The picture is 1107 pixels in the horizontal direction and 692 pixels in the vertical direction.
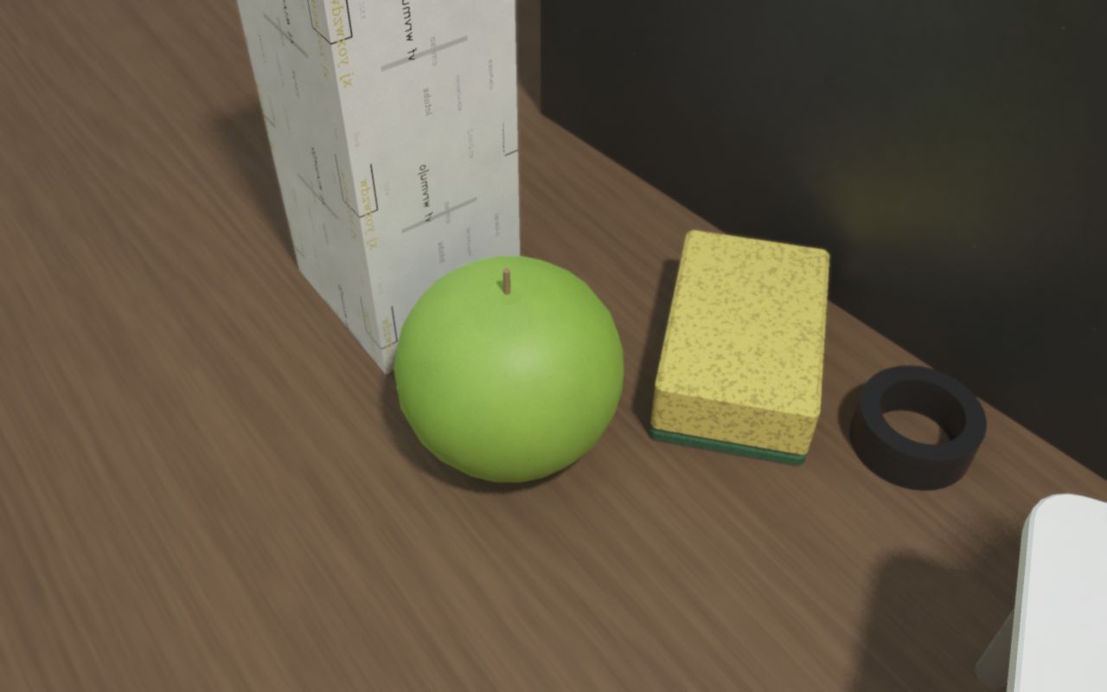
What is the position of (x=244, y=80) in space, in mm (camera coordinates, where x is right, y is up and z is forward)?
(-174, 149, 580)

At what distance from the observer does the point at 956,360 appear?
0.423 meters

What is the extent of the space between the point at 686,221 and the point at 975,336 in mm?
148

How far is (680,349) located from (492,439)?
0.298 ft

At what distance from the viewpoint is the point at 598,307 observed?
1.201 ft

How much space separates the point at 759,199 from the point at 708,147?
34 millimetres

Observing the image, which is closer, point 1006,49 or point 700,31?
point 1006,49

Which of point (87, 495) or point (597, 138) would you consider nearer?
point (87, 495)

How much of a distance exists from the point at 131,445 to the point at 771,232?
0.287 meters

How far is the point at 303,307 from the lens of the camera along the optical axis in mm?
457

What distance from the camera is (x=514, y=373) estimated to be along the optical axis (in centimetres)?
34.0

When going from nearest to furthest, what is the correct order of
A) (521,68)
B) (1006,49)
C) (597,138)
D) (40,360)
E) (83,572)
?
(1006,49), (83,572), (40,360), (597,138), (521,68)

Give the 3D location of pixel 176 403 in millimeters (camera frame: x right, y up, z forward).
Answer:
(-153, -23, 418)

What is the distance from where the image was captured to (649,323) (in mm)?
452

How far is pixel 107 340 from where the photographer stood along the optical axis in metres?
0.442

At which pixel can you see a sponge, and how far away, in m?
[744,349], 0.397 m

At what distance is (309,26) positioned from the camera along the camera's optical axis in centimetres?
32.6

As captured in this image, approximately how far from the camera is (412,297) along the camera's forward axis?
0.410 metres
